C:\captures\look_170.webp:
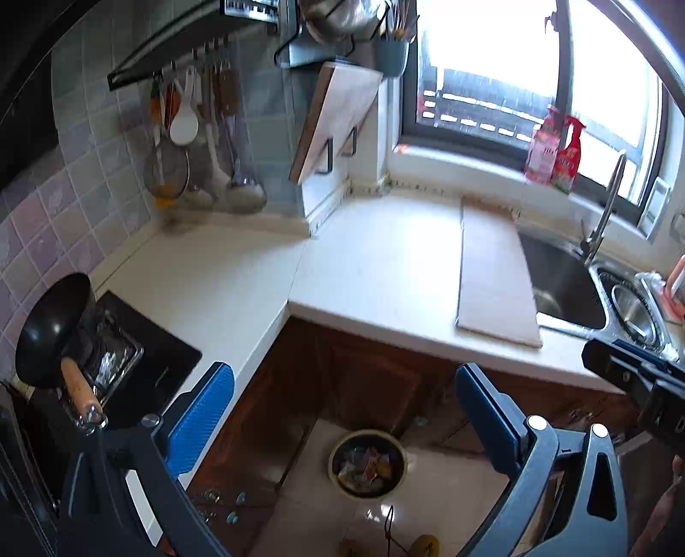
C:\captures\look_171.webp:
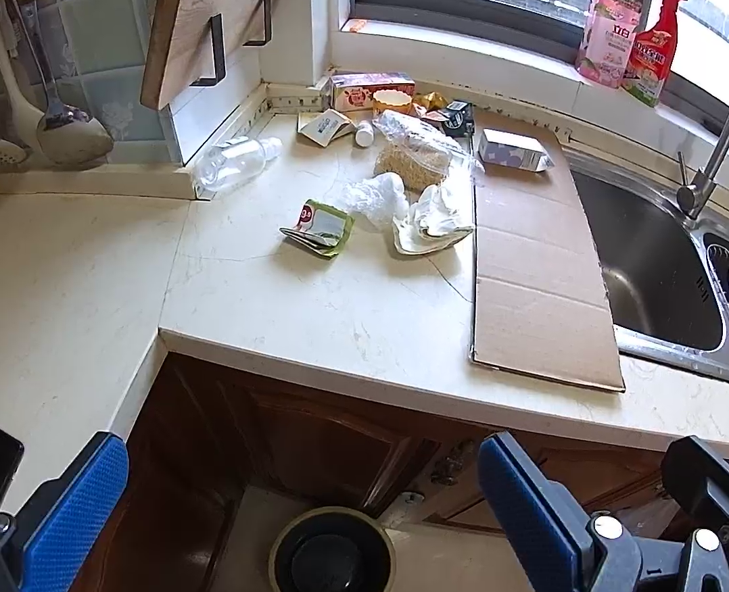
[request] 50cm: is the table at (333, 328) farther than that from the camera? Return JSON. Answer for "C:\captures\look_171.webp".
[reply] {"result": false}
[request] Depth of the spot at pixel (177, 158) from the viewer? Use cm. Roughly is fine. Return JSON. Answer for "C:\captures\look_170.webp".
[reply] {"result_cm": 47}
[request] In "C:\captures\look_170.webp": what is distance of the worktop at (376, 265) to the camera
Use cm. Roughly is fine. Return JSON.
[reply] {"result_cm": 50}
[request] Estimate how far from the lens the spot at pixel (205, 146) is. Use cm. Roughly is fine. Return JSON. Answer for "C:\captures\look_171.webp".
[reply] {"result_cm": 47}
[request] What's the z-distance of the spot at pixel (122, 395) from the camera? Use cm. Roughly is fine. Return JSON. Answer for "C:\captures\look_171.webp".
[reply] {"result_cm": 30}
